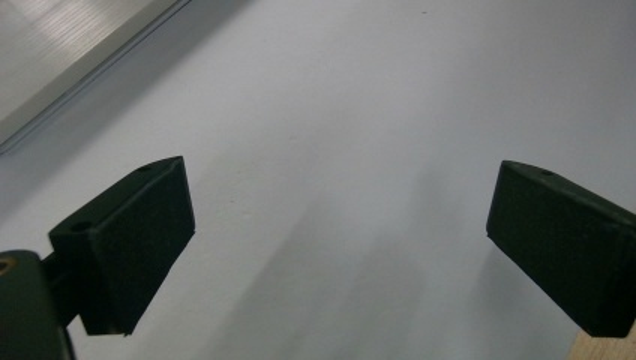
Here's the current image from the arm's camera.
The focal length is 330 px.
the surface at (23, 137) or the surface at (204, 228) farther away: The surface at (23, 137).
the surface at (356, 305) or the surface at (483, 153) farther away: The surface at (483, 153).
the surface at (560, 227) or the surface at (285, 117) farther away: The surface at (285, 117).
